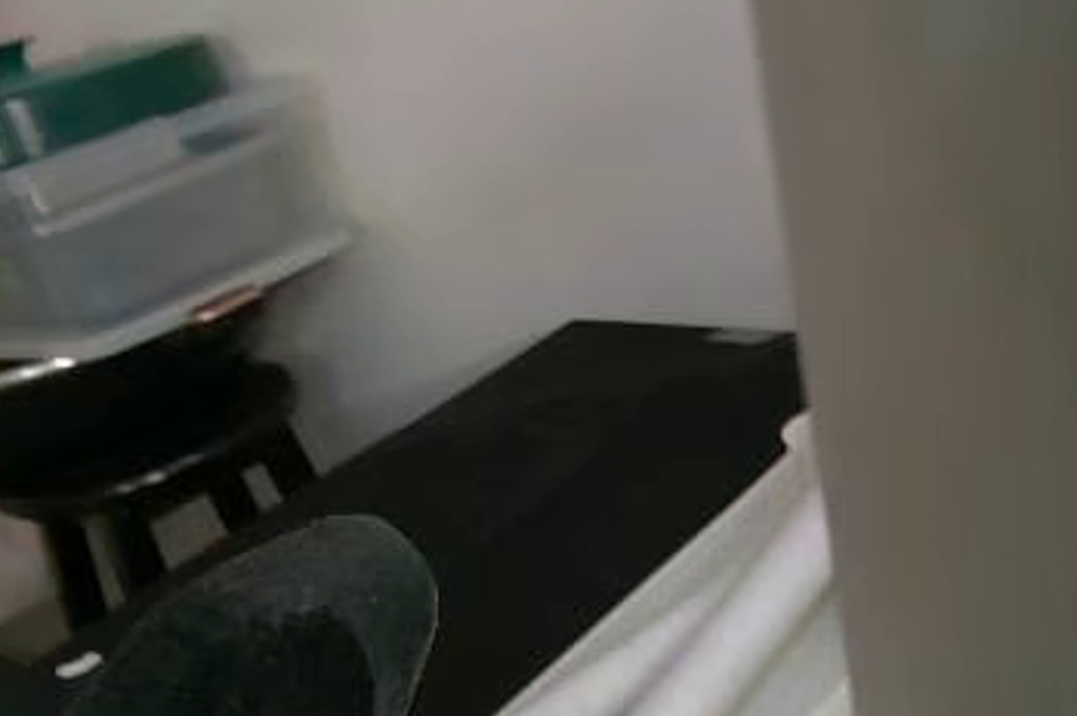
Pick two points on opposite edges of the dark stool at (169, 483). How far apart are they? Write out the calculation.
True size: about 18.5 cm
Endpoints: (48, 544), (288, 424)
Apparent size = sqrt((288 - 48)^2 + (544 - 424)^2) = 268 px
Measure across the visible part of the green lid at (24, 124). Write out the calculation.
True size: about 5.0 cm
Endpoints: (12, 79), (34, 160)
Apparent size = sqrt((34 - 12)^2 + (160 - 79)^2) = 84 px
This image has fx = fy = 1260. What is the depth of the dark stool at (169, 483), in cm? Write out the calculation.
Distance from the camera = focal length * true size / apparent size = 1260 * 18.5 / 268 = 87.0 cm
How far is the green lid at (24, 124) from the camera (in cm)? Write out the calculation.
Distance from the camera = focal length * true size / apparent size = 1260 * 5.0 / 84 = 75.0 cm
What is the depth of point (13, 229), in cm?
79.9
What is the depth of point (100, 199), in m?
0.82
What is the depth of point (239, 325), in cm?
91.6
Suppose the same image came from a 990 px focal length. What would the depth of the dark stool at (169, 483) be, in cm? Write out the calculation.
Distance from the camera = focal length * true size / apparent size = 990 * 18.5 / 268 = 68.3 cm
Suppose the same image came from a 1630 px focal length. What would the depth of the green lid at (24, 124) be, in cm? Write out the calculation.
Distance from the camera = focal length * true size / apparent size = 1630 * 5.0 / 84 = 97.0 cm
